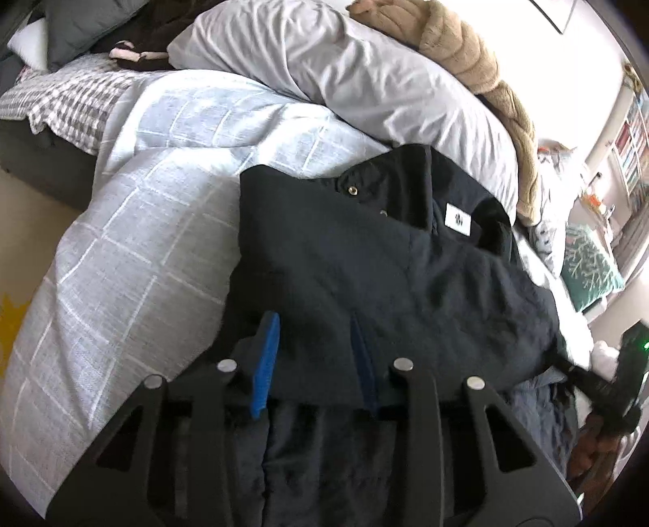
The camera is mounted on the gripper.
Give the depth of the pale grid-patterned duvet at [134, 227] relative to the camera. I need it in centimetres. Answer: I'd estimate 16.4 centimetres.
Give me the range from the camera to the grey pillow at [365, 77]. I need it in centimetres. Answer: Depth: 33.2 centimetres.
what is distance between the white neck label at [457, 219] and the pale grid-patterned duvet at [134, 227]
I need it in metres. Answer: The distance is about 0.409 metres.
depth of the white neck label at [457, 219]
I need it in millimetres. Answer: I'd say 336 millimetres.
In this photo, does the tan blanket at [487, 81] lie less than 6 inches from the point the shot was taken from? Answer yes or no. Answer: no
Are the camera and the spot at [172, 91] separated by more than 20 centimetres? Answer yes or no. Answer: yes
